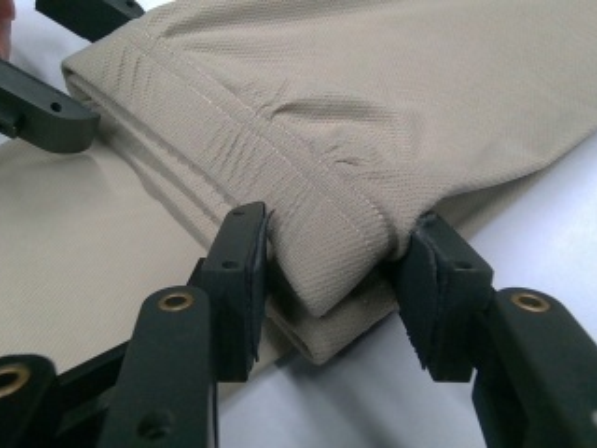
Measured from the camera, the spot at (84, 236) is 12.5 cm away.
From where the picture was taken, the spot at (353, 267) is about 9.0 cm away.
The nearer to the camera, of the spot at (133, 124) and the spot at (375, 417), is the spot at (375, 417).
